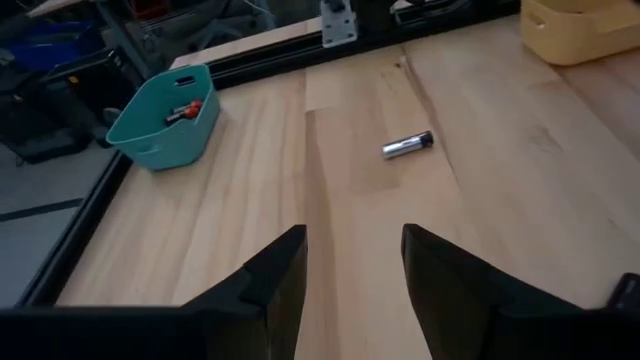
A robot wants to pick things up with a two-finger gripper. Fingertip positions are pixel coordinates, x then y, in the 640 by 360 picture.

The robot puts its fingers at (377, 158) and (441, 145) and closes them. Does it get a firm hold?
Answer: Yes

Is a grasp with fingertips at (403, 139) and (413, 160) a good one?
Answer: Yes

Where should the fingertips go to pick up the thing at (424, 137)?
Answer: [[369, 159], [446, 139]]

